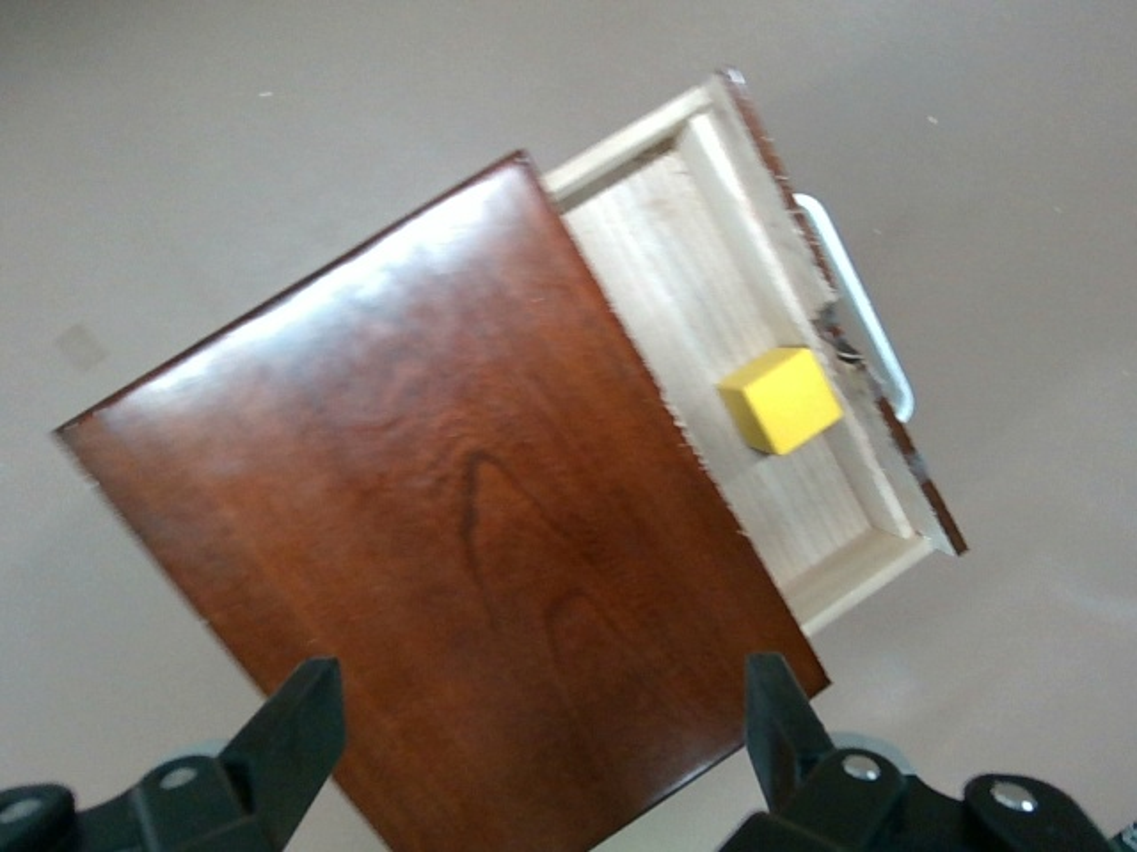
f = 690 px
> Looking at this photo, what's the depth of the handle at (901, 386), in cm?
45.7 centimetres.
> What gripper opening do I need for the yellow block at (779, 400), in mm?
62 millimetres.
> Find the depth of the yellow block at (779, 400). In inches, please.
16.5 inches.
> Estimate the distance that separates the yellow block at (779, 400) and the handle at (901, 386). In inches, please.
4.0 inches.
